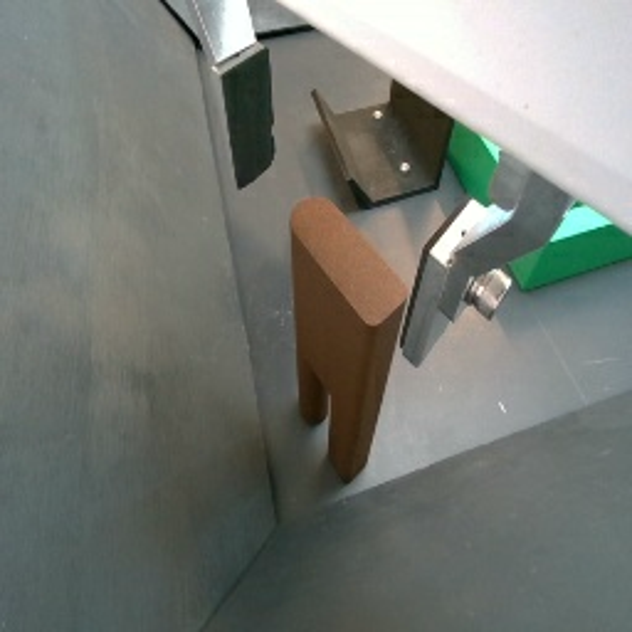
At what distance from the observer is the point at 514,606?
0.160m

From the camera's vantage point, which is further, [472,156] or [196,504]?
[472,156]

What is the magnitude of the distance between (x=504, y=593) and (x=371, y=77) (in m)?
0.469

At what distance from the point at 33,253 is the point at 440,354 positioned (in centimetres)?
29.1

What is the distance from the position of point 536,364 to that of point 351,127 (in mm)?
273

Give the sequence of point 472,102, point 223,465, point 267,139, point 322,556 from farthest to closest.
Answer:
point 223,465
point 322,556
point 267,139
point 472,102

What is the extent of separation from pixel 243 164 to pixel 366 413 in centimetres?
11.5

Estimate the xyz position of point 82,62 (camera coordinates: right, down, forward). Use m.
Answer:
(-0.199, -0.167, 0.335)

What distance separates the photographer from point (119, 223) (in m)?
0.277

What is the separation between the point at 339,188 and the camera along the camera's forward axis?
1.348 feet

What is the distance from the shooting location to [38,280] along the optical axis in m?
0.214

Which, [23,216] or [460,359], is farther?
[460,359]

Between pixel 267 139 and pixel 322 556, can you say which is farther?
pixel 322 556

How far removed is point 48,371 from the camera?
196 millimetres

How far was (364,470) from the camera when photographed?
278mm

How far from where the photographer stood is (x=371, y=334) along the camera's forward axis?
15.6 cm

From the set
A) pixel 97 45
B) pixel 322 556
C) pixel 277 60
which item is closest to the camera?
pixel 322 556

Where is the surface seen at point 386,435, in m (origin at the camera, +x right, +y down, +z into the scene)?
(0.058, 0.068, 0.290)

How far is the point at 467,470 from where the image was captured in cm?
25.4

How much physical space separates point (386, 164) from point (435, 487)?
0.268 meters

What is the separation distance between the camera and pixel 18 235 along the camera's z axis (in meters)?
0.219

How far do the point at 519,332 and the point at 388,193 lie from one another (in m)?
0.159

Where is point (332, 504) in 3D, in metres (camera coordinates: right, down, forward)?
(0.016, 0.098, 0.266)
